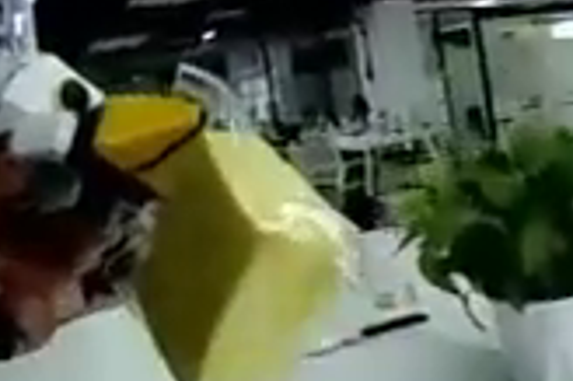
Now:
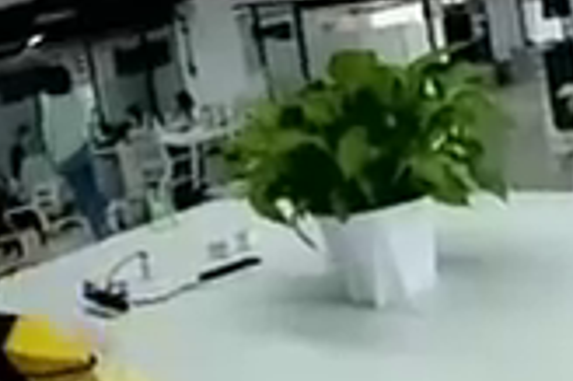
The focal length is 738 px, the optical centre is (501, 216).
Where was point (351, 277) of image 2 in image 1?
[521, 363]
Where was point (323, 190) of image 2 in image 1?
[500, 276]
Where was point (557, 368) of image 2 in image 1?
out of view
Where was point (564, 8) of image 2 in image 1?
out of view
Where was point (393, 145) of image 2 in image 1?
out of view
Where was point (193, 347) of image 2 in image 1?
out of view
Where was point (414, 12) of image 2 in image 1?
out of view
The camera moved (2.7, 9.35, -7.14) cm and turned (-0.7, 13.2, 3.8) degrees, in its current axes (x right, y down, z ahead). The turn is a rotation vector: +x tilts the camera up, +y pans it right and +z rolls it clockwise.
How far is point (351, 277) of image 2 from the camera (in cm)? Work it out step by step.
Same point in image 1: (521, 363)
Lens distortion: small
Corrected for the turn = (521, 363) rotated by (0.7, -13.2, -3.8) degrees = (359, 360)
Parallax in y = 360 - 277 = 83 px
Pixels from centre = 360 - 216 = 144 px
Depth = (focal length * move down - pixels from centre * move ahead) / parallax = (738 * 9.35 - 144 * (-7.14)) / 83 = (6900.3 - (-1028.16)) / 83 = 7928.46 / 83 = 95.5 cm
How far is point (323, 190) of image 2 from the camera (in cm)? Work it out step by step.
Same point in image 1: (500, 276)
Lens distortion: small
Corrected for the turn = (500, 276) rotated by (0.7, -13.2, -3.8) degrees = (331, 274)
Parallax in y = 274 - 190 = 84 px
Pixels from centre = 274 - 216 = 58 px
Depth = (focal length * move down - pixels from centre * move ahead) / parallax = (738 * 9.35 - 58 * (-7.14)) / 84 = (6900.3 - (-414.12)) / 84 = 7314.42 / 84 = 87.1 cm
